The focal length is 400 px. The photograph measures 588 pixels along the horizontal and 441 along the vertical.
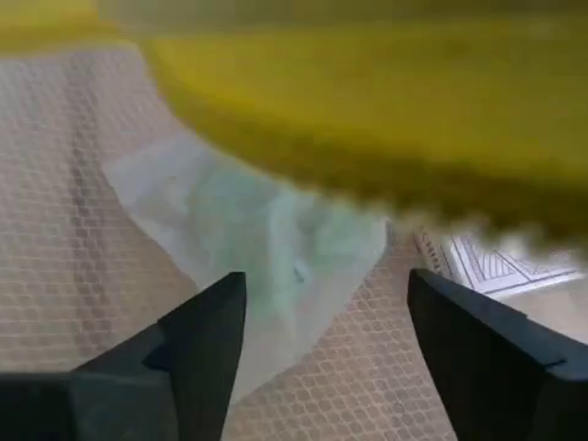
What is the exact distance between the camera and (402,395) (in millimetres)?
127

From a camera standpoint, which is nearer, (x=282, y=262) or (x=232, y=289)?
(x=232, y=289)

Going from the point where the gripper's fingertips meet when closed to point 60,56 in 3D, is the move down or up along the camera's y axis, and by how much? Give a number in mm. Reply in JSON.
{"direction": "up", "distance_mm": 81}

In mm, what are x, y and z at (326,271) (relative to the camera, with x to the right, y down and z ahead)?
(11, 18, 137)

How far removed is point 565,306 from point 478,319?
0.348ft

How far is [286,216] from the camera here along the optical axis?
14.0 centimetres

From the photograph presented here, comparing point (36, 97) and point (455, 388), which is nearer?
point (455, 388)

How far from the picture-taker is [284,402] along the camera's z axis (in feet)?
0.392

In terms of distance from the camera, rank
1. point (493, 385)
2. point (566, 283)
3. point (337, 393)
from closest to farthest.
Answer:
point (493, 385) → point (337, 393) → point (566, 283)

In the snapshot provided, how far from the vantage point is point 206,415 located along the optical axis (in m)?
0.071

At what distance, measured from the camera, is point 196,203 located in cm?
13.7

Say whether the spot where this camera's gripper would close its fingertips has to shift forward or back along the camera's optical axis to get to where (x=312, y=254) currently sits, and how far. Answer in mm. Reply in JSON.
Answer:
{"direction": "forward", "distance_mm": 29}

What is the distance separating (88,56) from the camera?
0.503 feet

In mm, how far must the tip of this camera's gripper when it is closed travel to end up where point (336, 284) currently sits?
28

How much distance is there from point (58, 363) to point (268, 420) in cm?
6.2

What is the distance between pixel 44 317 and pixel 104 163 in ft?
0.176

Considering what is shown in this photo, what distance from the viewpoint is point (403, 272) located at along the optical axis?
14.4 cm

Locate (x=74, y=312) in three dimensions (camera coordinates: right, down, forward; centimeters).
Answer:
(-6.5, 2.7, 11.7)

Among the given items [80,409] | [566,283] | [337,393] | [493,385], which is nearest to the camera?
[80,409]

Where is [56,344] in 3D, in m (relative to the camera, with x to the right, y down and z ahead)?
(-0.068, 0.036, 0.113)

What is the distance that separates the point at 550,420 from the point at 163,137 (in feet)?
0.450

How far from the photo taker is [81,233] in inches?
4.98

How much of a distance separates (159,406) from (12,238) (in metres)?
0.100

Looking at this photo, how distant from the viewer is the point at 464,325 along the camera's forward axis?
7.8 centimetres

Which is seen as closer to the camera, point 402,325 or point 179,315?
point 179,315

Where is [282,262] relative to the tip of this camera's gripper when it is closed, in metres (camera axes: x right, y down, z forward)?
(-0.015, -0.004, 0.025)
